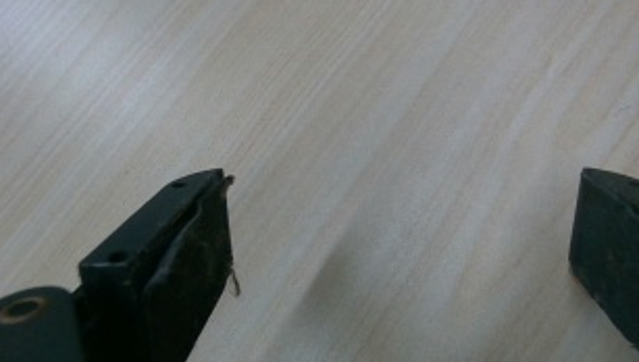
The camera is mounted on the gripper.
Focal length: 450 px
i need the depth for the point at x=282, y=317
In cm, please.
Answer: 12.7 centimeters.
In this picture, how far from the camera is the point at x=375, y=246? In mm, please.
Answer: 123 millimeters.
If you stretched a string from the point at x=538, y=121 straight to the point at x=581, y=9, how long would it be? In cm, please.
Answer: 3.9 centimeters.
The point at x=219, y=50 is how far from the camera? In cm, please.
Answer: 17.1 centimeters.
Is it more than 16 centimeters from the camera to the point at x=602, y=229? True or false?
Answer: False.
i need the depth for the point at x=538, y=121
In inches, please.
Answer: 4.6 inches.
